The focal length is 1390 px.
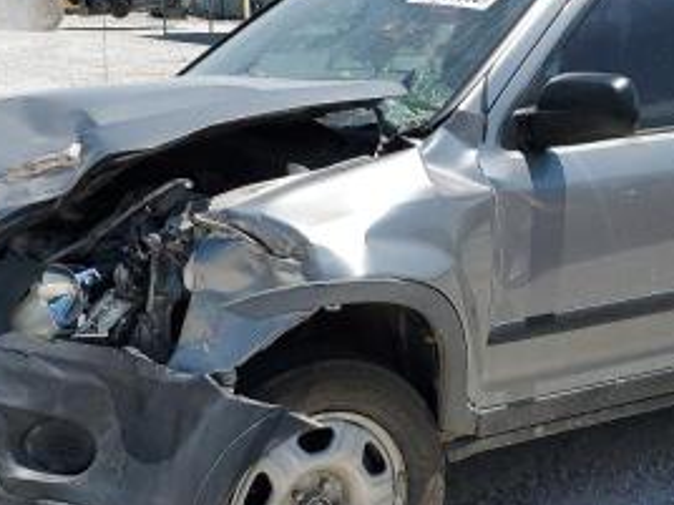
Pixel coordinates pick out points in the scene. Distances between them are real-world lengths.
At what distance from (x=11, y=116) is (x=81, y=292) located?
77cm

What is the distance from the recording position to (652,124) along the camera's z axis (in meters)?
4.17

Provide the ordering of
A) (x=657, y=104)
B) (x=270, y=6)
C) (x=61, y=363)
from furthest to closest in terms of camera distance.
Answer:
(x=270, y=6) > (x=657, y=104) > (x=61, y=363)

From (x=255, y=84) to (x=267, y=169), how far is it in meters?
0.35

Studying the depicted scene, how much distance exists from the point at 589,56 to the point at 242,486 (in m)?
1.65

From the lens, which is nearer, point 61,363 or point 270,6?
point 61,363

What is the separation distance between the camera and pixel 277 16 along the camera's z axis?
5.10 meters

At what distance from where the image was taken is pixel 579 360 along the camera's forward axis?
403cm

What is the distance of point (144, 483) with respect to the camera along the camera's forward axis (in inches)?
131

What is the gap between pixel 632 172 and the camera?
13.3 feet

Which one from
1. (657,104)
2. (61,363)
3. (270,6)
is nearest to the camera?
(61,363)

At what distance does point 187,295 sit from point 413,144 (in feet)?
2.64

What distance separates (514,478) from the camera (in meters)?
4.84

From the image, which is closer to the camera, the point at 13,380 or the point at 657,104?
the point at 13,380

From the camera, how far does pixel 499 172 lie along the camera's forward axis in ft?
12.6

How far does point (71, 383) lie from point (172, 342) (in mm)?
250

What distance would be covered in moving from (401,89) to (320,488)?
3.73 feet

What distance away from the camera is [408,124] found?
3.91 metres

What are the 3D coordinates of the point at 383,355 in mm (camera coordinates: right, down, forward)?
(129, 285, 3835)

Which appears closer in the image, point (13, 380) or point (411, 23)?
point (13, 380)

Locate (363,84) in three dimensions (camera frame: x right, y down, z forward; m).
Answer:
(0.08, -0.47, 3.93)

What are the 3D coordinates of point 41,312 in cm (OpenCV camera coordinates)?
(-73, 15, 353)

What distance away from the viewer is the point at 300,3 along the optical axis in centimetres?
507
